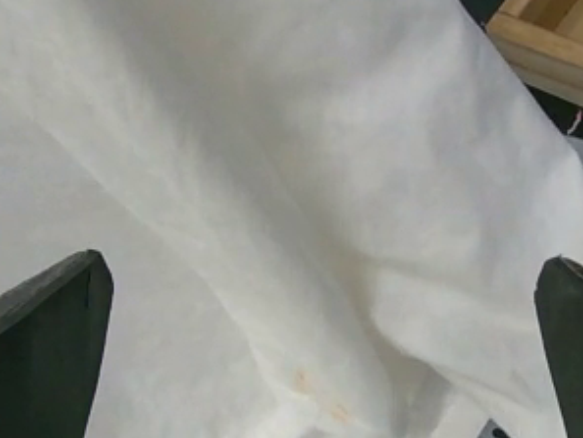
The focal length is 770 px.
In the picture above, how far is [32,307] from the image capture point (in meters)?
0.118

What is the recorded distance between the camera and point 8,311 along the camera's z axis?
115mm

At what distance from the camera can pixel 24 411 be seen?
0.114 meters

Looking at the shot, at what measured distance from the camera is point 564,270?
0.441ft

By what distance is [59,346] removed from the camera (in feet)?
0.420
